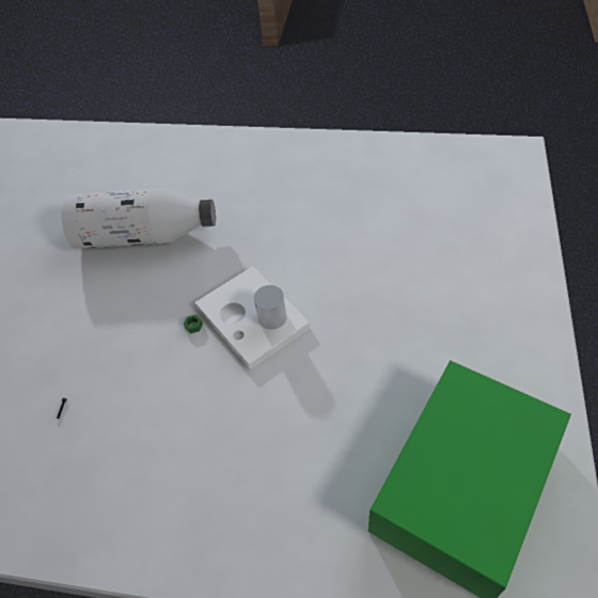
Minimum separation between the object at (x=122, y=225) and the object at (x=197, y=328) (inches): 3.9
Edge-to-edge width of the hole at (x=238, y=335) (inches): 0.4
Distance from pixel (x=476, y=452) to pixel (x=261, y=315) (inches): 9.0
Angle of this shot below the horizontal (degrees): 52
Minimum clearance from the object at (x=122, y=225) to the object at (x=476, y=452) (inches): 11.8
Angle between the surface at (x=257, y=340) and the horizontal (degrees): 0
